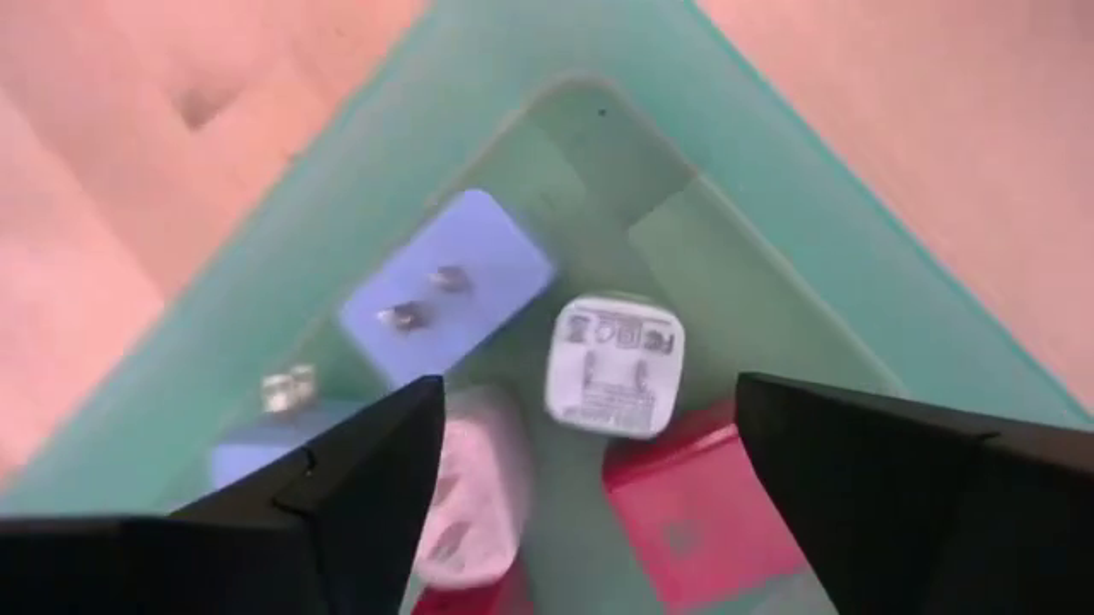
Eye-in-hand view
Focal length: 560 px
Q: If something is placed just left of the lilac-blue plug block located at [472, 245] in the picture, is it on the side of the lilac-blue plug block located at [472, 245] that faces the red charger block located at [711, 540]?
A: No
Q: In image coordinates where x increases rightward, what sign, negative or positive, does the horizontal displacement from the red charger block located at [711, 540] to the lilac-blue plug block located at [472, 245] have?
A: Negative
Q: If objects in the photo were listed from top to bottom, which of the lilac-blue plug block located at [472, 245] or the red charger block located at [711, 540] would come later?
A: The red charger block
